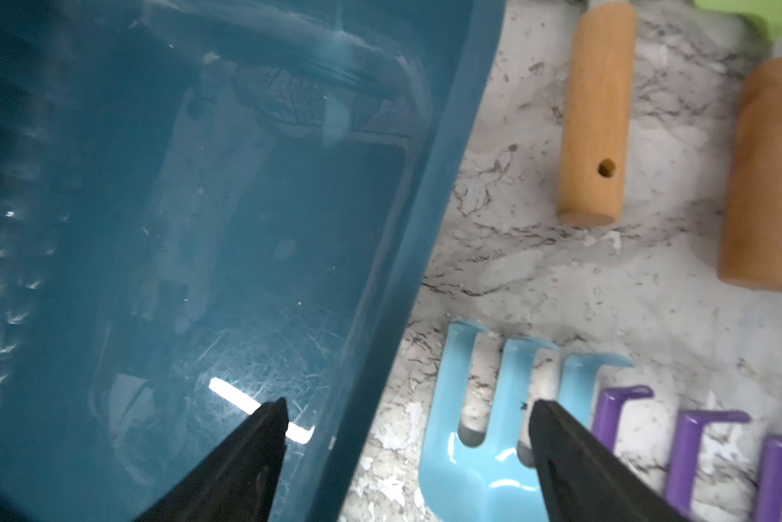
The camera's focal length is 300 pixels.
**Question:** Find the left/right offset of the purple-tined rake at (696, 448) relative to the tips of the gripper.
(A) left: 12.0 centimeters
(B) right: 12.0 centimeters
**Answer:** (B)

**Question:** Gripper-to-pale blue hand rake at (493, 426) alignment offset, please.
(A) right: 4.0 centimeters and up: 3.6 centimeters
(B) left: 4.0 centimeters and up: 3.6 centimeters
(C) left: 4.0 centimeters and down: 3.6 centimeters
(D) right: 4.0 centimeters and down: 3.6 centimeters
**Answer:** (D)

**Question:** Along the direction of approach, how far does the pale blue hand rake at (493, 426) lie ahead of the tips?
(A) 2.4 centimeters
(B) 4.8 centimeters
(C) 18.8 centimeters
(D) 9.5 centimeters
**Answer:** (A)

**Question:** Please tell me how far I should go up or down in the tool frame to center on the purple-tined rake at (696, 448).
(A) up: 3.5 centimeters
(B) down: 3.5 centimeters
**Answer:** (B)

